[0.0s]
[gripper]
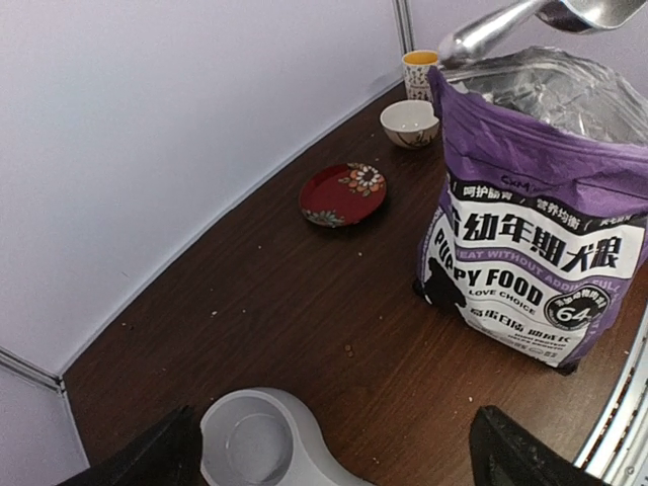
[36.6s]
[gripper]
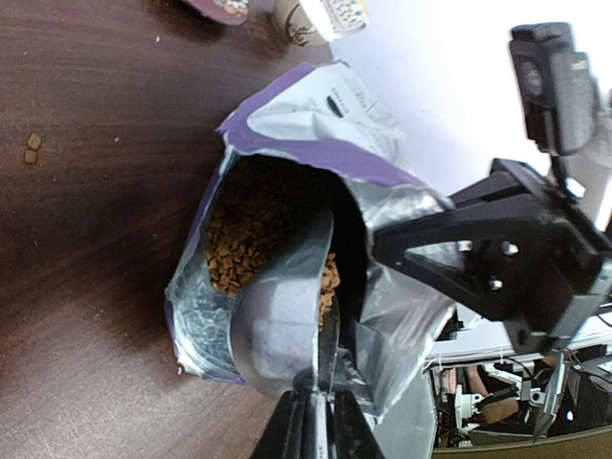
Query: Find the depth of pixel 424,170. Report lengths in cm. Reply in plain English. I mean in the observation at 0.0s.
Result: I'd estimate 59.9 cm.
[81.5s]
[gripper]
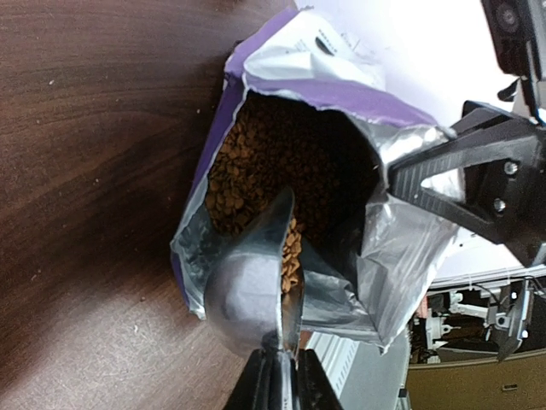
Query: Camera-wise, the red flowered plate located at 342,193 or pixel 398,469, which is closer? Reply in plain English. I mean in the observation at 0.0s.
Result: Pixel 398,469, I think.
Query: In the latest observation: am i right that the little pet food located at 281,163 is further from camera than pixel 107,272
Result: yes
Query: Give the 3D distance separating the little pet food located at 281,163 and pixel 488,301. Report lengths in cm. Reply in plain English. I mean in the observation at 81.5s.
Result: Close to 80.7 cm.
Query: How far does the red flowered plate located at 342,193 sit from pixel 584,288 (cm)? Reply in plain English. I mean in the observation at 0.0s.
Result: approx 44.5 cm
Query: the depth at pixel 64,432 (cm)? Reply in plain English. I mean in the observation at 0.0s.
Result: Roughly 42.9 cm.
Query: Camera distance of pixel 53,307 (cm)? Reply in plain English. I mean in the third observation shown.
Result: Pixel 53,307 sits about 11.3 cm away.
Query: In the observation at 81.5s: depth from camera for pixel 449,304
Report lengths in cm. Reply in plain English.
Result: The depth is 111.5 cm.
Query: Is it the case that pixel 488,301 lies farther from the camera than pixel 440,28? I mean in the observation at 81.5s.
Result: yes
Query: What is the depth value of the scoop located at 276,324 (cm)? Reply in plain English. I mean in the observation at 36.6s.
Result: Maybe 9.5 cm.
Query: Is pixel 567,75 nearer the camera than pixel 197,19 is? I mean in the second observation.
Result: yes
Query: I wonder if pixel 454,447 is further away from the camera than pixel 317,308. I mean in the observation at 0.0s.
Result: no
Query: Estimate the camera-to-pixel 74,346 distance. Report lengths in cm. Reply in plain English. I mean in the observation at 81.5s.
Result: Close to 11.7 cm.
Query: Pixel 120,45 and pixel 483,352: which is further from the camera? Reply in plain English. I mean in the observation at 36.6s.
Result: Probably pixel 483,352.
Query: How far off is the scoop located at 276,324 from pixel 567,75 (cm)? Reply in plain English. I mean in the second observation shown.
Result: 13.7 cm
